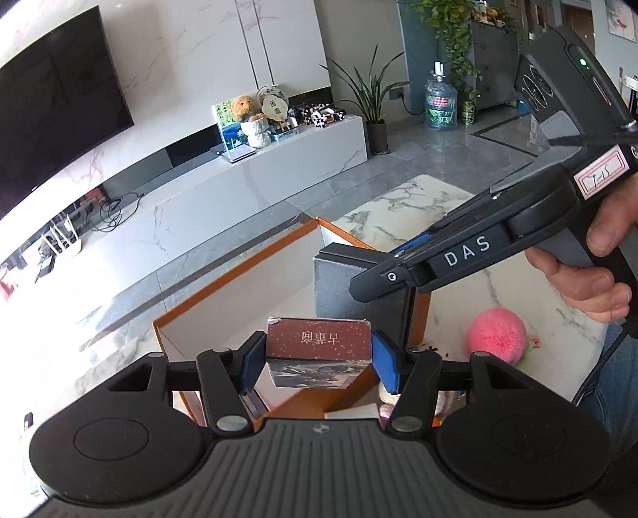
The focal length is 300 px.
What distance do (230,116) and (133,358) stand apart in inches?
53.91

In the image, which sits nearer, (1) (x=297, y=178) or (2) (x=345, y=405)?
(2) (x=345, y=405)

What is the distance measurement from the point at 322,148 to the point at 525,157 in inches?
55.99

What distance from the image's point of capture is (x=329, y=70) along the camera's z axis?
1599 mm

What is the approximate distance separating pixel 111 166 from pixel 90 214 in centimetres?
27.0

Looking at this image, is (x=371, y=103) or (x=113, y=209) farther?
(x=371, y=103)

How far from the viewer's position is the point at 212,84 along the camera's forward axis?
4.176 ft

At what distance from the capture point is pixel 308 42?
140.4cm

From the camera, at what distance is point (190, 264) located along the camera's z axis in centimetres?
133.9

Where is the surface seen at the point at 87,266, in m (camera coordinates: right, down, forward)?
(-1.127, 0.005, 1.111)

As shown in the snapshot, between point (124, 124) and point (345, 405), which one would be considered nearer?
point (345, 405)

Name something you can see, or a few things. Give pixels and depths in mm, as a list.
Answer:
- marble table [399, 207]: 648 mm
- dark red box [319, 339]: 141 mm
- pink pompom [497, 335]: 305 mm
- orange box [239, 275]: 412 mm

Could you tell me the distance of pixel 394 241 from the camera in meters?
0.566

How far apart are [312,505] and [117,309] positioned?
1541mm

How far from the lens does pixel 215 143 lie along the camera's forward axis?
5.041 feet

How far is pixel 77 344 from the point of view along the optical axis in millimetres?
1070

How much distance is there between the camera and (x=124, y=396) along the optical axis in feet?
0.200

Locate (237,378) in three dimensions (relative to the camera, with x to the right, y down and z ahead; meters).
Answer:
(-0.029, 0.040, 0.098)
